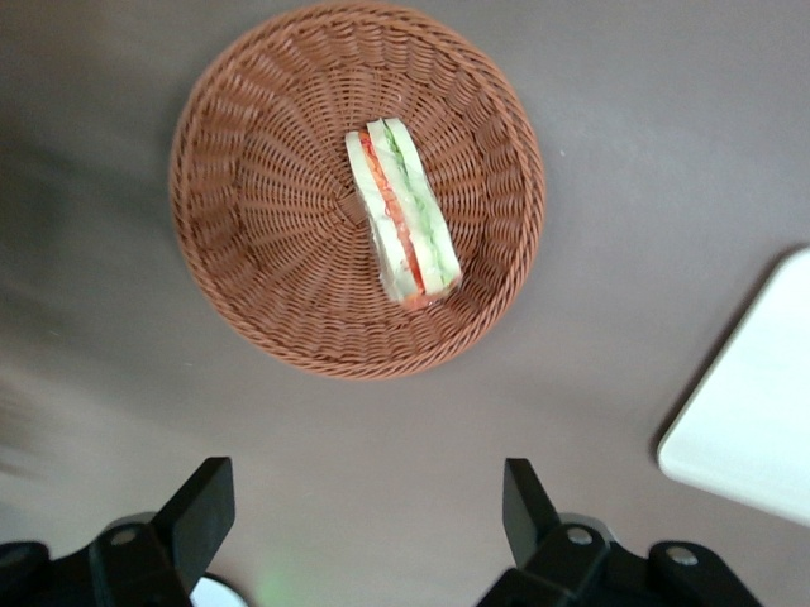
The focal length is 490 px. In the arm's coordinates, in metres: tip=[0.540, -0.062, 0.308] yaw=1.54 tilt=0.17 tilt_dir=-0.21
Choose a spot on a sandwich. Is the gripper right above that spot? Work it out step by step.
Sandwich: at (420, 271)
Going straight down, the gripper lands at: (397, 297)
Error right in the picture ~ 0.016 m
Error up in the picture ~ 0.019 m
Picture right, in the arm's axes = (cos(yaw), sin(yaw)) = (cos(1.54), sin(1.54)) = (0.031, 1.000)
Picture up, in the arm's axes = (-sin(yaw), cos(yaw)) = (-1.000, 0.031)
Move = error right * picture right + error up * picture up = 0.016 * (0.031, 1.000) + 0.019 * (-1.000, 0.031) = (-0.019, 0.017) m
Goal = tip + move = (0.540, -0.062) + (-0.019, 0.017) = (0.521, -0.045) m
Distance to move = sqrt((-0.019)**2 + 0.017**2) = 0.025 m
Lined up (within 0.02 m)? 0.025 >= 0.02, so no
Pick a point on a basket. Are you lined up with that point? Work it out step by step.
Basket: at (271, 226)
Going straight down, the gripper lands at: (397, 297)
Error right in the picture ~ -0.117 m
Error up in the picture ~ 0.031 m
Picture right, in the arm's axes = (cos(yaw), sin(yaw)) = (cos(1.54), sin(1.54)) = (0.031, 1.000)
Picture up, in the arm's axes = (-sin(yaw), cos(yaw)) = (-1.000, 0.031)
Move = error right * picture right + error up * picture up = -0.117 * (0.031, 1.000) + 0.031 * (-1.000, 0.031) = (-0.035, -0.116) m
Goal = tip + move = (0.540, -0.062) + (-0.035, -0.116) = (0.505, -0.178) m
Distance to move = sqrt((-0.035)**2 + (-0.116)**2) = 0.121 m
Lined up (within 0.02 m)? 0.121 >= 0.02, so no
